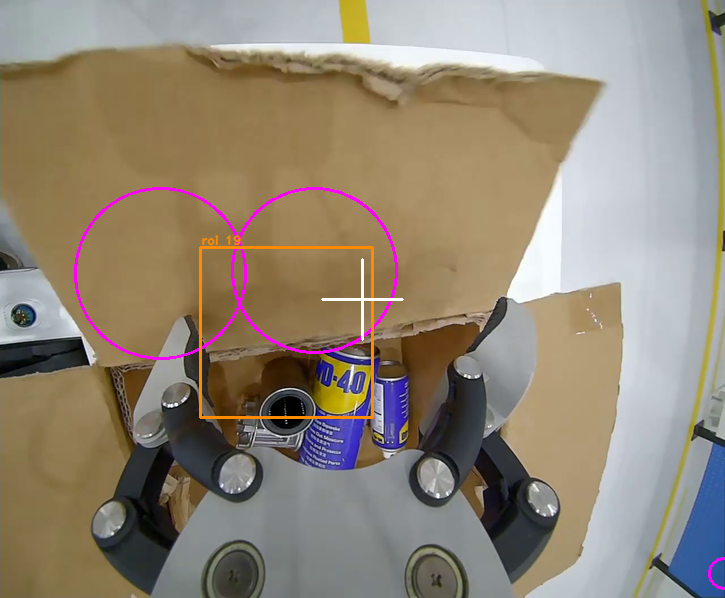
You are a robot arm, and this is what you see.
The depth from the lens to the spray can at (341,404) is 26.6 cm.
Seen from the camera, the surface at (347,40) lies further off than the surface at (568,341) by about 67.2 cm.
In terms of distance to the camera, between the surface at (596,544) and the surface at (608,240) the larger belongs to the surface at (596,544).
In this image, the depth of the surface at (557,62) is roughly 102.2 cm.
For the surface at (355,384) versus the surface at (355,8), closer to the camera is the surface at (355,384).
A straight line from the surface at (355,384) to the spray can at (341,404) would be 2.5 cm long.
